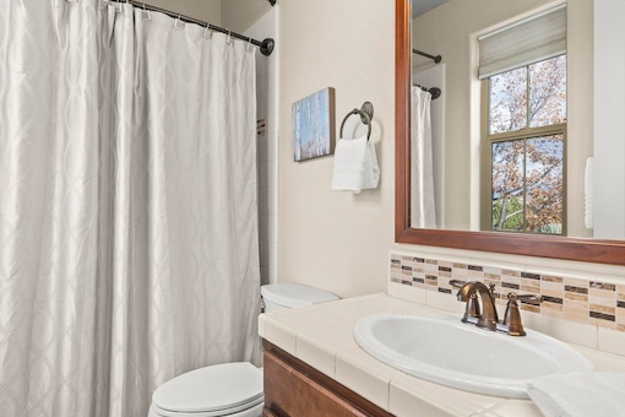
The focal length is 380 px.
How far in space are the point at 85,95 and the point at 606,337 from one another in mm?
1864

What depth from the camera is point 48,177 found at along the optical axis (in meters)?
1.50

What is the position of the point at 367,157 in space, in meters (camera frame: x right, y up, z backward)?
(0.19, 0.18, -1.41)

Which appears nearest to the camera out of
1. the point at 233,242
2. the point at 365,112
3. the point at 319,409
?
the point at 319,409

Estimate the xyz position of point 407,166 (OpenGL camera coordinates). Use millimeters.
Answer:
(319, 143, -1327)

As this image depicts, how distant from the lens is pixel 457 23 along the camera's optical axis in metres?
1.20

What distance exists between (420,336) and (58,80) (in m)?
1.66

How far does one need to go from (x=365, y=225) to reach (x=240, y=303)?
89cm

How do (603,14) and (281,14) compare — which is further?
(281,14)

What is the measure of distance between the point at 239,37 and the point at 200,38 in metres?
0.27

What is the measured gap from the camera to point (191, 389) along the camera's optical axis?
1.46 meters

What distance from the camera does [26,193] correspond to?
143 centimetres

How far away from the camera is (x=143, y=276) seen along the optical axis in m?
1.74

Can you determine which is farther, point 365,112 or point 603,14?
point 365,112

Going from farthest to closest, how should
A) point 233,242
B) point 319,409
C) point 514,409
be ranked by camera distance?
point 233,242 → point 319,409 → point 514,409

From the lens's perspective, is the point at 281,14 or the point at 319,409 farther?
the point at 281,14

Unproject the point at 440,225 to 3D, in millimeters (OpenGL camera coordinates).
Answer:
(399, -52, -1234)

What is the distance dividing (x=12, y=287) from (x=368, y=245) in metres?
1.37

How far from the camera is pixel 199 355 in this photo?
1867 mm

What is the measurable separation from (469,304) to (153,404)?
1166 mm

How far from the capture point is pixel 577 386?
585mm

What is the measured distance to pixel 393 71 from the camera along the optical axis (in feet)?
4.52

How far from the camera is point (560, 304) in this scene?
3.06ft
